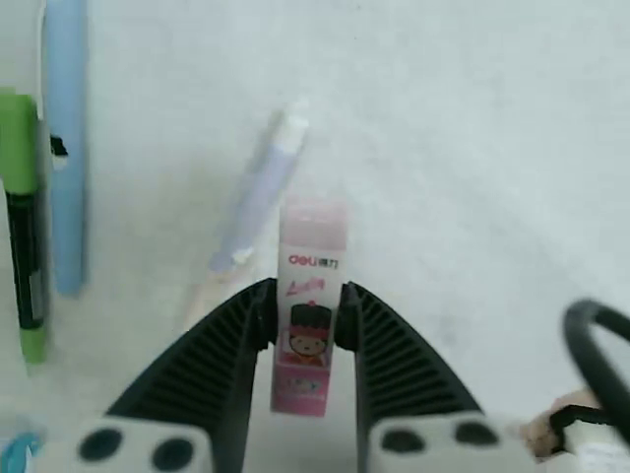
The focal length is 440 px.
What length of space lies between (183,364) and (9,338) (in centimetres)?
18.8

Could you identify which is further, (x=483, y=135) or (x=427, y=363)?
(x=483, y=135)

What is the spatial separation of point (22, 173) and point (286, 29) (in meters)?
0.126

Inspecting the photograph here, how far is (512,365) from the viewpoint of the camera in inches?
9.69

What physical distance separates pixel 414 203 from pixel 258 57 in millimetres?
92

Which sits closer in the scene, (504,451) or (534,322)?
(504,451)

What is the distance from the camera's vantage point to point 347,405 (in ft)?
0.841

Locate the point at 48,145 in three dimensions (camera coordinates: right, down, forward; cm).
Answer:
(-11.6, -3.8, 18.7)

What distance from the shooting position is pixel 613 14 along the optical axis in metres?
0.172

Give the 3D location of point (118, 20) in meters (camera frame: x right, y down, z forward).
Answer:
(-0.078, -0.081, 0.167)

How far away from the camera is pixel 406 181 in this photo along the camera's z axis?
7.82 inches

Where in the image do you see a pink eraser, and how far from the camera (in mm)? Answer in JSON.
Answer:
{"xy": [307, 340], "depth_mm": 130}

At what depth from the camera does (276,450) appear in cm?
27.2

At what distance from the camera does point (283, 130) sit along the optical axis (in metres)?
0.186

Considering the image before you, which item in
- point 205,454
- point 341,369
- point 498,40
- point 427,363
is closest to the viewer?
point 205,454

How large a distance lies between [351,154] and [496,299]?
10.7cm

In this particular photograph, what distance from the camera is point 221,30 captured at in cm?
16.9

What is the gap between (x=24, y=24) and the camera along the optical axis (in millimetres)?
166
